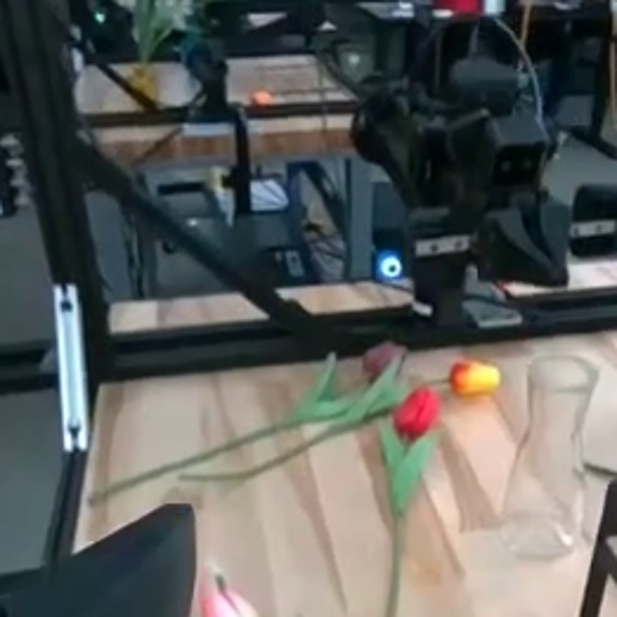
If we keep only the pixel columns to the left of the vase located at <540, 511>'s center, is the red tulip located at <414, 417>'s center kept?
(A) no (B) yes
(B)
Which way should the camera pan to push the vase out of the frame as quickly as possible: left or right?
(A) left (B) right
(A)
